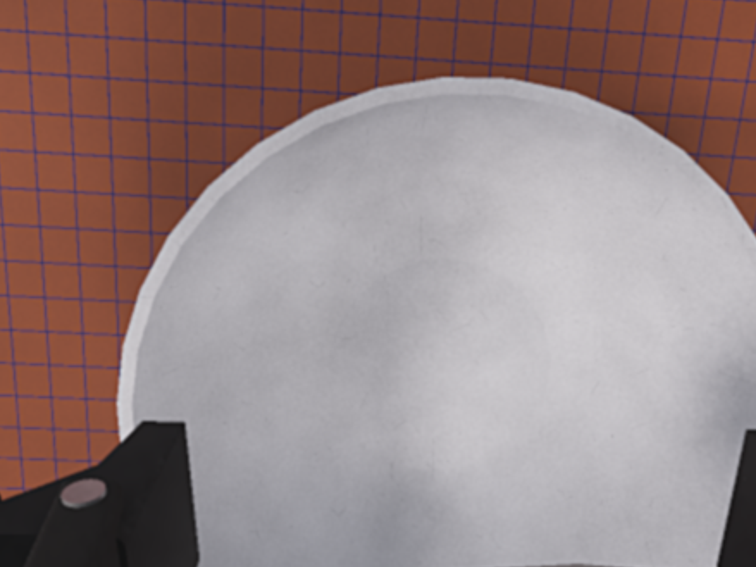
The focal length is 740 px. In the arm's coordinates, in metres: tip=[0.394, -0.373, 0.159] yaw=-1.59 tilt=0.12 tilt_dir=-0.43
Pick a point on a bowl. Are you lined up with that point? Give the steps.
Bowl: at (455, 347)
Spot straight below the gripper: (414, 321)
Error right in the picture ≈ 0.011 m
Error up in the picture ≈ -0.007 m
Picture right, in the arm's axes = (cos(yaw), sin(yaw)) = (cos(-1.59), sin(-1.59)) = (-0.019, -1.000)
Picture up, in the arm's axes = (-sin(yaw), cos(yaw)) = (1.000, -0.019)
Move = error right × picture right + error up × picture up = 0.011 × (-0.019, -1.000) + (-0.007) × (1.000, -0.019) = (-0.007, -0.011) m
New position = tip + move = (0.394, -0.373) + (-0.007, -0.011) = (0.387, -0.384) m
Distance to move = √((-0.007)² + (-0.011)²) = 0.013 m
Lined up (within 0.02 m)? 0.013 < 0.02, so yes
